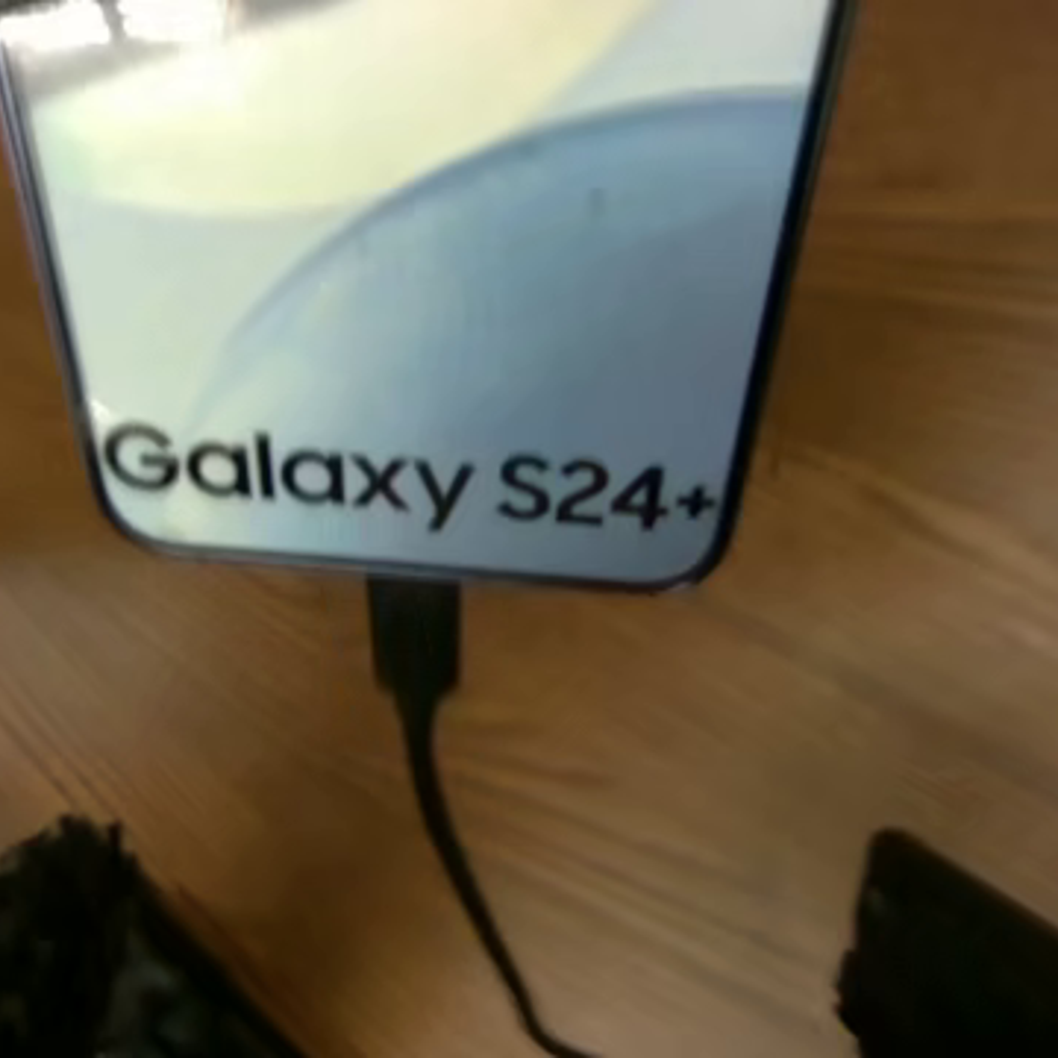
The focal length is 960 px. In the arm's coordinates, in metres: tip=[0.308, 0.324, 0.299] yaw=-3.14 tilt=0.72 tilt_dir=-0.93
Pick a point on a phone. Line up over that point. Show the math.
Phone: pixel (412, 218)
Where the gripper would land: (873, 712)
Gap right in the image: about 0.002 m
Gap up in the image: about 0.060 m
Image right, in the arm's axes = (cos(yaw), sin(yaw)) = (cos(-3.14), sin(-3.14)) = (-1.000, -0.002)
Image up, in the arm's axes = (-sin(yaw), cos(yaw)) = (0.002, -1.000)
Move = gap right * image right + gap up * image up = 0.002 * (-1.000, -0.002) + 0.060 * (0.002, -1.000) = (-0.002, -0.060) m
Target = tip + move = (0.308, 0.324) + (-0.002, -0.060) = (0.306, 0.264) m
Length of the move = sqrt((-0.002)^2 + (-0.060)^2) = 0.060 m
Lined up to begin with (within 0.02 m)? 0.060 >= 0.02, so no
